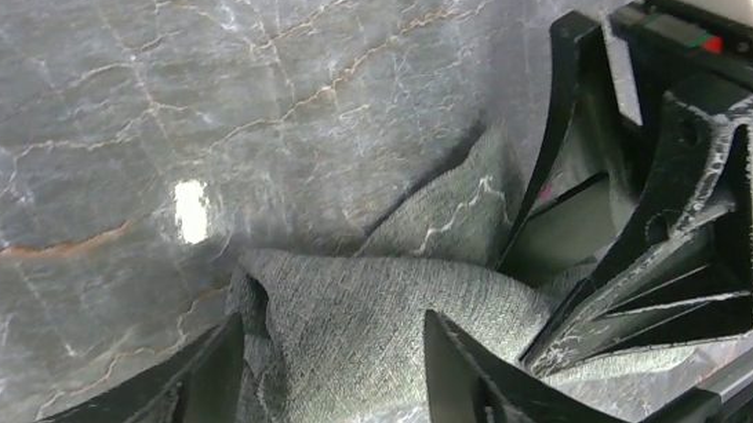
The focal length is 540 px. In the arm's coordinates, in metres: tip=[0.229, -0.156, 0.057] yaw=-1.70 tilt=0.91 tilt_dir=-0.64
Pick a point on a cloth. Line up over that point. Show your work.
Cloth: at (333, 323)
Going straight down, the gripper lands at: (280, 307)
Gap right in the picture ≈ 0.016 m
Gap up in the picture ≈ -0.006 m
Picture right, in the arm's axes = (cos(yaw), sin(yaw)) = (cos(-1.70), sin(-1.70)) = (-0.129, -0.992)
Picture up, in the arm's axes = (-sin(yaw), cos(yaw)) = (0.992, -0.129)
Move = gap right * picture right + gap up * picture up = 0.016 * (-0.129, -0.992) + (-0.006) * (0.992, -0.129) = (-0.008, -0.015) m
New position = tip + move = (0.229, -0.156) + (-0.008, -0.015) = (0.221, -0.171) m
Length of the move = sqrt((-0.008)^2 + (-0.015)^2) = 0.017 m
Lined up before moving (within 0.02 m)? 0.017 < 0.02, so yes
